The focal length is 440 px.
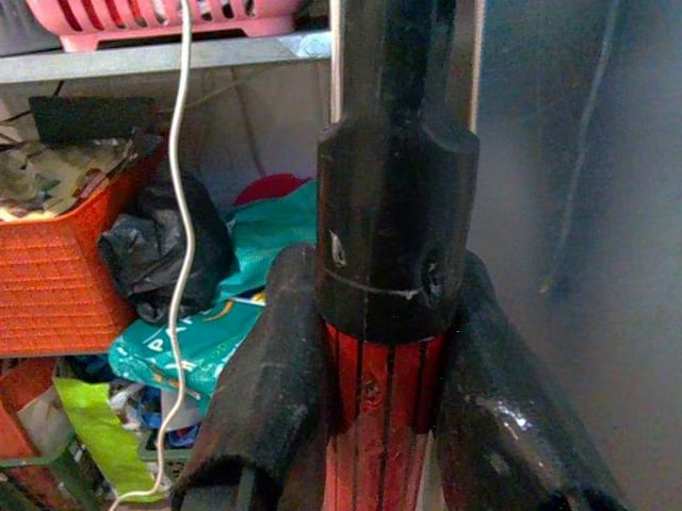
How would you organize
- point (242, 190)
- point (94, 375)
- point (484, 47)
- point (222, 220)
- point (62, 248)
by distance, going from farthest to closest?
1. point (242, 190)
2. point (94, 375)
3. point (222, 220)
4. point (62, 248)
5. point (484, 47)

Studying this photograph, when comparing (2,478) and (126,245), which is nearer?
(126,245)

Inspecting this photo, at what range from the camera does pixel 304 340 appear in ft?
0.202

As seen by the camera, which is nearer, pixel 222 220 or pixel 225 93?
pixel 222 220

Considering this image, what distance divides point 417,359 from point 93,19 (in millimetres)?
482

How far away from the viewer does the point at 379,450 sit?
3.01 inches

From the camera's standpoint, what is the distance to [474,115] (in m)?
0.201

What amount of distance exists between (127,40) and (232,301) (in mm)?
330

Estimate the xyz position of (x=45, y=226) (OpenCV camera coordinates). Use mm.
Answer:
(-329, -31, 472)

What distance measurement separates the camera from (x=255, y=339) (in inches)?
2.49

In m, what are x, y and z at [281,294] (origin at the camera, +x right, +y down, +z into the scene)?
(-0.010, 0.006, 0.070)

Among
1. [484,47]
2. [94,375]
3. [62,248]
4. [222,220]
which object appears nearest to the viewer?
[484,47]

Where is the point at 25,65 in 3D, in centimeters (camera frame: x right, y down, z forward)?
(-31.7, -18.7, 42.7)

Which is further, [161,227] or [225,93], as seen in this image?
[225,93]

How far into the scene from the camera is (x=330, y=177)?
0.191 feet

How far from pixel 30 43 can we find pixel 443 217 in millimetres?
564

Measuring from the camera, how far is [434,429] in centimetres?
7.6

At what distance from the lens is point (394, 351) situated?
64mm

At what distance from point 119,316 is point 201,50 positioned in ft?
1.162

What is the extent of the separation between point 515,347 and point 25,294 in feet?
2.066

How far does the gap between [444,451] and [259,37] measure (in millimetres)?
423

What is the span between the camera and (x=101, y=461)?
76.8 cm

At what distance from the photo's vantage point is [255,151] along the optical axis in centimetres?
85.1
